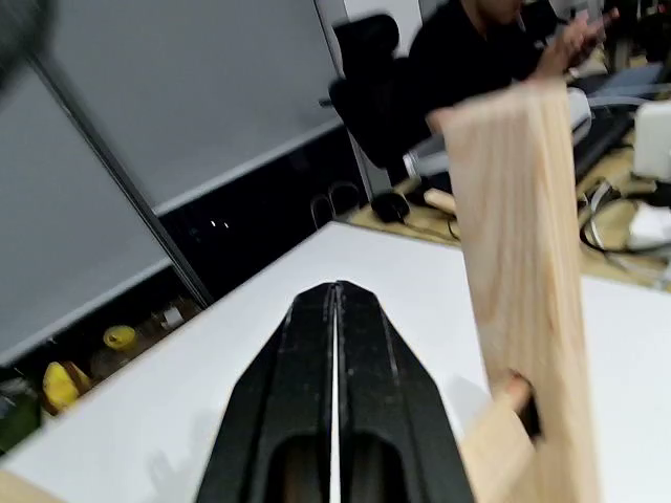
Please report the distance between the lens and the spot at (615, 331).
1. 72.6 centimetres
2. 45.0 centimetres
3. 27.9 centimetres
3. 27.9 centimetres
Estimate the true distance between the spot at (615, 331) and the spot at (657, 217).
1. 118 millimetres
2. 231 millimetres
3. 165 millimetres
3. 165 millimetres
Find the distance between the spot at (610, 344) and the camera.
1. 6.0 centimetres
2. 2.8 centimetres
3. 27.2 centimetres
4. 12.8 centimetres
3. 27.2 centimetres
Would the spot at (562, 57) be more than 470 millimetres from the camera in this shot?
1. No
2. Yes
2. Yes
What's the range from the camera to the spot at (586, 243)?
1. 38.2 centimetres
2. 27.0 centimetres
1. 38.2 centimetres
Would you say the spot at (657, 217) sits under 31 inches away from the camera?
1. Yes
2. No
1. Yes
